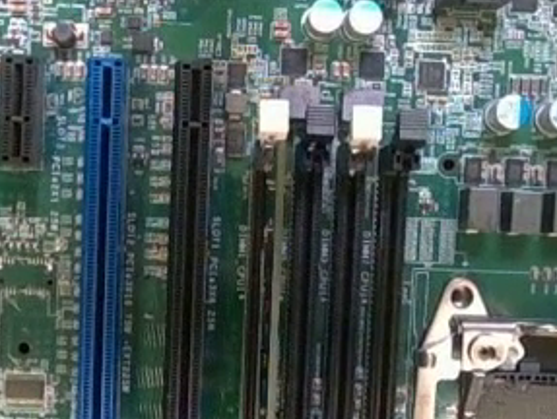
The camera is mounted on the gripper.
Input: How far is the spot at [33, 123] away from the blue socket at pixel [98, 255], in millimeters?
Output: About 34 mm apart.
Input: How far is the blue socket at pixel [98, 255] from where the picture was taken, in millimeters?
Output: It's roughly 176 mm from the lens.
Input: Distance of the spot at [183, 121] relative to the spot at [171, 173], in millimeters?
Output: Around 13 mm, point to point.
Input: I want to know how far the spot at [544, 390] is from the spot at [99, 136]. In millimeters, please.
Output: Around 124 mm.
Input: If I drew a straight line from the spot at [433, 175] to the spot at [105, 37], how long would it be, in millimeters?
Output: They're about 85 mm apart.
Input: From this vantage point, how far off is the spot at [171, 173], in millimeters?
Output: Depth: 181 mm.
